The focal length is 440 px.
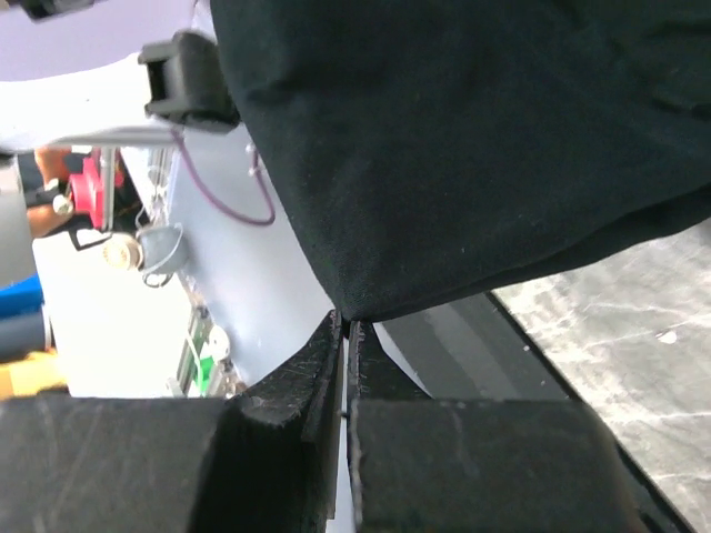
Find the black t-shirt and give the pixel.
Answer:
[467, 133]

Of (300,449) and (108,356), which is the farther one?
(108,356)

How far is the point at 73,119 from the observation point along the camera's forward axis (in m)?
0.437

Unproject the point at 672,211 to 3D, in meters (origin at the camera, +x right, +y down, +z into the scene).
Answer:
(0.134, -0.023, 0.188)

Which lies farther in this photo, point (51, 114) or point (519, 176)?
point (51, 114)

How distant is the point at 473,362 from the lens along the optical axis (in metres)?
0.365

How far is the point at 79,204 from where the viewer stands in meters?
1.358

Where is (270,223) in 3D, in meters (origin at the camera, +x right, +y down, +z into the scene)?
(-0.127, -0.055, 0.593)

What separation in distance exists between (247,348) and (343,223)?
2.021 ft

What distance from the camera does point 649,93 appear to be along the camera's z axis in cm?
22.0

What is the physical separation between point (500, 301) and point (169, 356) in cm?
96.6

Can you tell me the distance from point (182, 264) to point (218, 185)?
237 mm

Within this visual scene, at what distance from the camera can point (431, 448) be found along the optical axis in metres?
0.031

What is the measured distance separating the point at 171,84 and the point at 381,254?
0.372m

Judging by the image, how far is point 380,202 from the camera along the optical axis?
0.163 m

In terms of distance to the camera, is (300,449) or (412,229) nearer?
(300,449)

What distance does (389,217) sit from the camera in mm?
160

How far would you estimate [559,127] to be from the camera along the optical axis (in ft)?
0.676
